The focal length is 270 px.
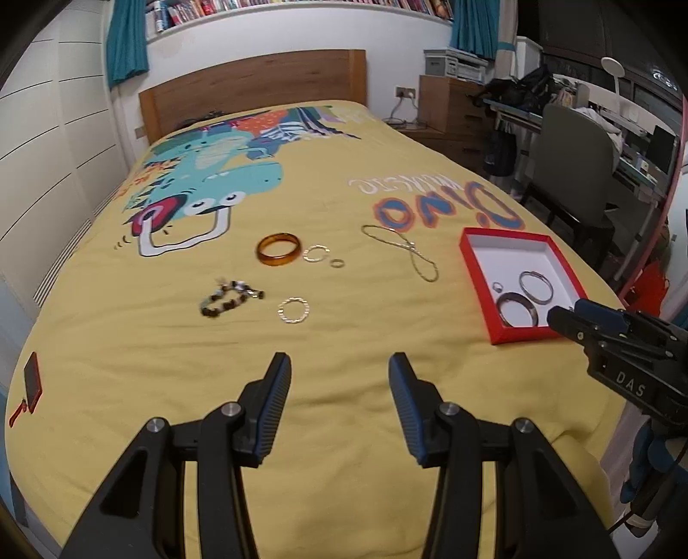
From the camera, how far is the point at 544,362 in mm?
261

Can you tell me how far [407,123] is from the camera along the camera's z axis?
5.409 ft

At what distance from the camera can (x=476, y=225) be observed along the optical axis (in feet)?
1.531

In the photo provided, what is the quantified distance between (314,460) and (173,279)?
36.8 cm

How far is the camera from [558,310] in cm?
14.5

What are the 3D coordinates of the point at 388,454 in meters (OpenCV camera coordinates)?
(0.046, 0.158, 0.216)

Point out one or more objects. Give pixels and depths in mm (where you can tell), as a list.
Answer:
- small ring (337, 263)
- thin hoop (316, 253)
- amber bangle (278, 250)
- bed (344, 181): 617 mm
- wooden headboard (253, 90): 1296 mm
- red box (488, 302): 316 mm

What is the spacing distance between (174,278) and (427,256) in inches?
16.93

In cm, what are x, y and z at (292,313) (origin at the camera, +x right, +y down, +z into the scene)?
(-6.3, 3.0, 34.2)

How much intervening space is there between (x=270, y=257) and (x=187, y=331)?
172mm

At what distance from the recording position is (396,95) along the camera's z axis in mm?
1580

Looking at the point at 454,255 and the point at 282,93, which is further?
the point at 282,93

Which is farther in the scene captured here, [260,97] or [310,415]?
[260,97]

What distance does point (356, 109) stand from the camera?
1263 millimetres

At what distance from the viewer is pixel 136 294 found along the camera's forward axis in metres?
0.374

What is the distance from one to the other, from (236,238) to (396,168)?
1.620ft

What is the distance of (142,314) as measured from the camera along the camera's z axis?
13.43 inches

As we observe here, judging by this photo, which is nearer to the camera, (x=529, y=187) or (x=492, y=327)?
(x=492, y=327)
